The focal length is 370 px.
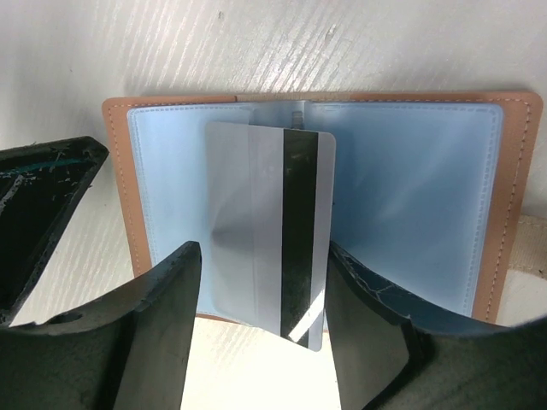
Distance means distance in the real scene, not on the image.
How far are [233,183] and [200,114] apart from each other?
3.0 cm

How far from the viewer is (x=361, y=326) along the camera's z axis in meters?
0.09

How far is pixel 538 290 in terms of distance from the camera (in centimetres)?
13.6

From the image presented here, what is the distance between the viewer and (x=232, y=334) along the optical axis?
0.623 feet

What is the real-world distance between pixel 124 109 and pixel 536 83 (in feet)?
0.49

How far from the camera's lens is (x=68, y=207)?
0.15 m

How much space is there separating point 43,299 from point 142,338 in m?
0.20

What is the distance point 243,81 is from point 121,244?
0.11m

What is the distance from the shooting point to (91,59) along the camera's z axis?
0.539 ft

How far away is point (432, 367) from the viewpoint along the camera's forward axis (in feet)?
0.17

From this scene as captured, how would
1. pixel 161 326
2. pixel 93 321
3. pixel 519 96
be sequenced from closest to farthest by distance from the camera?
pixel 93 321 < pixel 161 326 < pixel 519 96

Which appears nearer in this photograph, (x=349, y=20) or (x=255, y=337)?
(x=349, y=20)

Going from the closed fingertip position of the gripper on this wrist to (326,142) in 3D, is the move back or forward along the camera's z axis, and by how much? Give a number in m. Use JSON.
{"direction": "back", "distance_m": 0.028}

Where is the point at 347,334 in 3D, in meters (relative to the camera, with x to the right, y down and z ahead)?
(0.021, 0.037, 0.106)

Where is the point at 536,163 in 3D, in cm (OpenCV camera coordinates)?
(8.7, -1.4, 12.3)

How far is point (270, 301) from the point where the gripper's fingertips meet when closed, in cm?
2.3

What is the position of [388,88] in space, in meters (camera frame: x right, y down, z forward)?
(0.040, -0.041, 0.130)

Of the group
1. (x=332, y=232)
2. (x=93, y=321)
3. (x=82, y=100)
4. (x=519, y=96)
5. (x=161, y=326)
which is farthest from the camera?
(x=82, y=100)

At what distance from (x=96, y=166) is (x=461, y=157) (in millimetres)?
146

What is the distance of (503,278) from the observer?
133mm

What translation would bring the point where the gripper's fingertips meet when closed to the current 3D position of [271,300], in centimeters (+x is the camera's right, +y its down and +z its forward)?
(0.5, 2.1, 0.0)

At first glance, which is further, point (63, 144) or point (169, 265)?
point (63, 144)

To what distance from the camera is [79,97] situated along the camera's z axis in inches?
6.80

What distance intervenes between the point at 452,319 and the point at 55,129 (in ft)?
0.63

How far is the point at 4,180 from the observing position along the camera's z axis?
13.8cm

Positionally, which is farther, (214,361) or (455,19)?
(214,361)

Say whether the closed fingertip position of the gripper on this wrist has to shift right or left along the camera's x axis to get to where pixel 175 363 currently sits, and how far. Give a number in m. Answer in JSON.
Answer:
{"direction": "left", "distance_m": 0.023}
